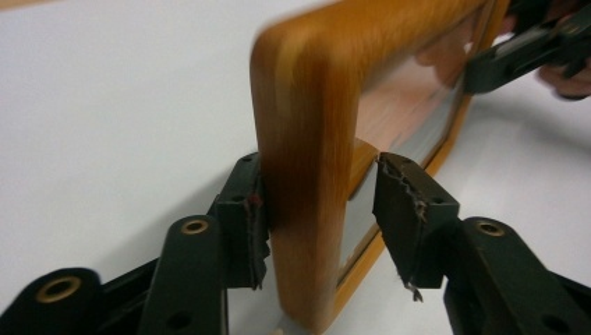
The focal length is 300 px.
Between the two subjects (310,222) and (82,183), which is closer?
(310,222)

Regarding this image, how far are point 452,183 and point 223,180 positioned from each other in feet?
0.501

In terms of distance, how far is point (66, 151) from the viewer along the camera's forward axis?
0.550 ft

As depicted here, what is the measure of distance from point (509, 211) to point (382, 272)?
0.359 feet

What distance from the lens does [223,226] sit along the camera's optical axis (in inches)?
2.94

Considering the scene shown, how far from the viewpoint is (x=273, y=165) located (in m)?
0.075

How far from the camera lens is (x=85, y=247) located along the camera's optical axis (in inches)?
5.40

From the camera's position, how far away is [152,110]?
0.199 metres

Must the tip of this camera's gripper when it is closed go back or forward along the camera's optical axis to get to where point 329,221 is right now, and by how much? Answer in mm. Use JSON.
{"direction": "back", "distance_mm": 36}

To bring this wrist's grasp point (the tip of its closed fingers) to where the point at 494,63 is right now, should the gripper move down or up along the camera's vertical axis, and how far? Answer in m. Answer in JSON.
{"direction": "up", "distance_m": 0.059}

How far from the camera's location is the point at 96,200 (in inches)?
6.01

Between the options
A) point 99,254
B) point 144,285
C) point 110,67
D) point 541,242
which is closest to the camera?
point 144,285

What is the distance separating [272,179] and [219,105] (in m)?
0.150

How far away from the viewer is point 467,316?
63mm

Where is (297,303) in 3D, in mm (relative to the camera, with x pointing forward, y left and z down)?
(102, -1, 46)

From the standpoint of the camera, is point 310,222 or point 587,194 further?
point 587,194

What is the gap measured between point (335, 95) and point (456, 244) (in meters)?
0.043

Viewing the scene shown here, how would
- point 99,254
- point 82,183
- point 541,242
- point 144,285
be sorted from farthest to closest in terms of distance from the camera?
1. point 541,242
2. point 82,183
3. point 99,254
4. point 144,285

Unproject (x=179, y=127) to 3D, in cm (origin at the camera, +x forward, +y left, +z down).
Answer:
(19.3, 7.4, -2.5)

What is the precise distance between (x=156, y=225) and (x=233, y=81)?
12.9 cm

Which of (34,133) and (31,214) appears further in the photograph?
(34,133)

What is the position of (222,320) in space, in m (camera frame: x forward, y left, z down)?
(0.050, 0.012, 0.025)

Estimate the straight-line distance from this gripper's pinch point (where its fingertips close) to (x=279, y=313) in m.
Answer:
0.066

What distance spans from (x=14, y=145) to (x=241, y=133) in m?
0.124

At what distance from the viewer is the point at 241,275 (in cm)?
7.9

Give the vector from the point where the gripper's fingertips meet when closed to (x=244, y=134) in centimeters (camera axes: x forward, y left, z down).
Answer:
(8.8, 4.3, -2.8)

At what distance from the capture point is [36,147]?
16.6 centimetres
